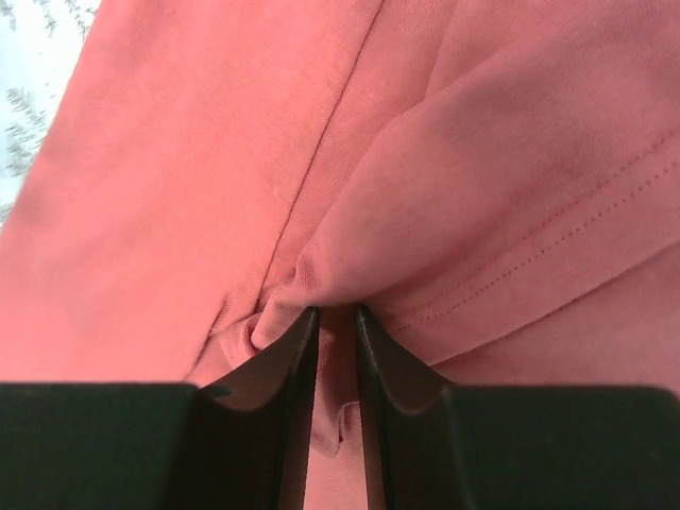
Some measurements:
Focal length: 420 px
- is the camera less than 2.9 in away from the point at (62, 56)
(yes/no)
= No
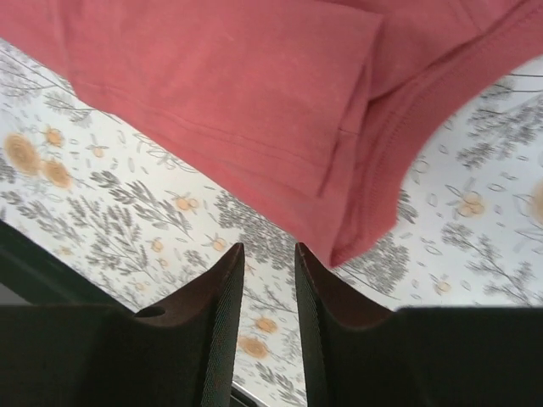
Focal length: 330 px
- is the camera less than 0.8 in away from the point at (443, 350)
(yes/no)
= No
